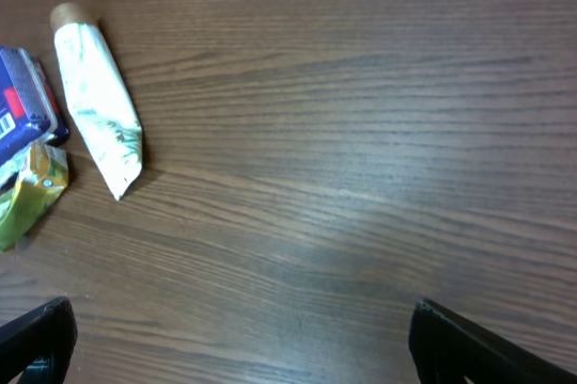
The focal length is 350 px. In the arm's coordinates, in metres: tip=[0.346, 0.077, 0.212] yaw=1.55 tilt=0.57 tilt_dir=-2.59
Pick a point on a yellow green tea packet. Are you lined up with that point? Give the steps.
Yellow green tea packet: pixel (4, 219)
Where the gripper would land: (324, 240)
Offset right in the picture ≈ -0.329 m
Offset up in the picture ≈ 0.014 m
Picture right, in the arm's axes = (cos(yaw), sin(yaw)) = (cos(1.55), sin(1.55)) = (0.021, 1.000)
Picture up, in the arm's axes = (-sin(yaw), cos(yaw)) = (-1.000, 0.021)
Move = offset right × picture right + offset up × picture up = -0.329 × (0.021, 1.000) + 0.014 × (-1.000, 0.021) = (-0.021, -0.329) m
Target = tip + move = (0.346, 0.077) + (-0.021, -0.329) = (0.325, -0.252) m
Length of the move = √((-0.021)² + (-0.329)²) = 0.330 m
Lined up (within 0.02 m)? 0.330 ≥ 0.02, so no
